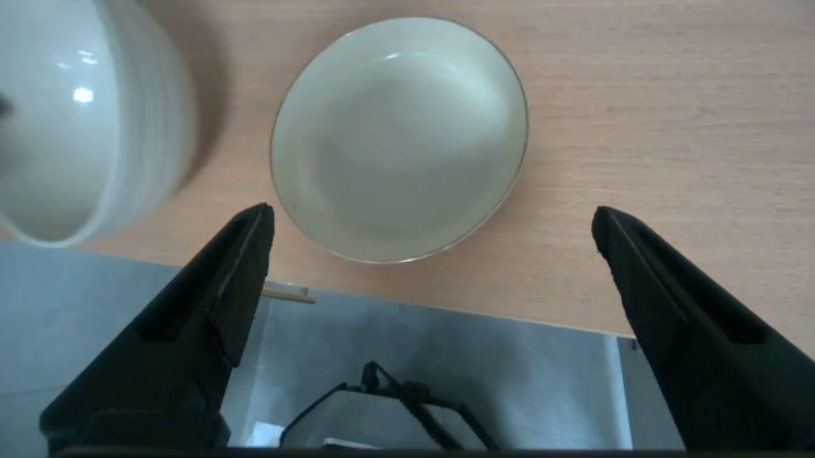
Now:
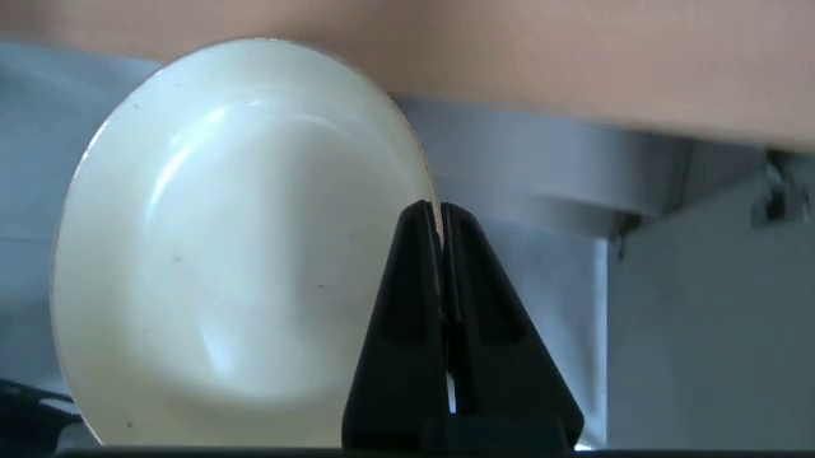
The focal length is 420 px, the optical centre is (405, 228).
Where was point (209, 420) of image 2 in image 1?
out of view
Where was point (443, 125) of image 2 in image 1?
hidden
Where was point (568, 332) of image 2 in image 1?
[591, 411]
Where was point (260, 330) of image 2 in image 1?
out of view
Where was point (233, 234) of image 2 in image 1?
out of view
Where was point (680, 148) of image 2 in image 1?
hidden
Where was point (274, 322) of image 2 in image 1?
out of view
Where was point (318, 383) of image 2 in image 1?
out of view
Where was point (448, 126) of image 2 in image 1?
hidden
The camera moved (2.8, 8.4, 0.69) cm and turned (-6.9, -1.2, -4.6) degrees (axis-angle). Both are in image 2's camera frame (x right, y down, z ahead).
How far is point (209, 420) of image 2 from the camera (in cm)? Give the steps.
Match in image 1: out of view, so can't triangulate
Depth by eye ≈ 15.3 cm
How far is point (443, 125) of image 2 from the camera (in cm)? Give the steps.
Match in image 1: hidden, so can't triangulate
Depth by eye ≈ 58.5 cm
